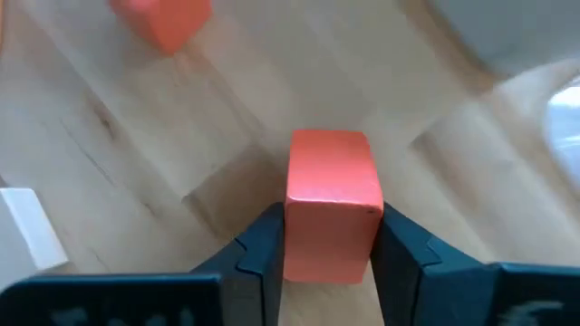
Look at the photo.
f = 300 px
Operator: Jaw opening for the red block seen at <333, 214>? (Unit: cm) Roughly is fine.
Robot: 3 cm
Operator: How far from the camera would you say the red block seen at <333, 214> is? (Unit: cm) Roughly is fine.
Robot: 9 cm
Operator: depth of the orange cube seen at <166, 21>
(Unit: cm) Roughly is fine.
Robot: 10 cm
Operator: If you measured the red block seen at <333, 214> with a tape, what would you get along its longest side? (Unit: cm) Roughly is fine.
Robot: 6 cm
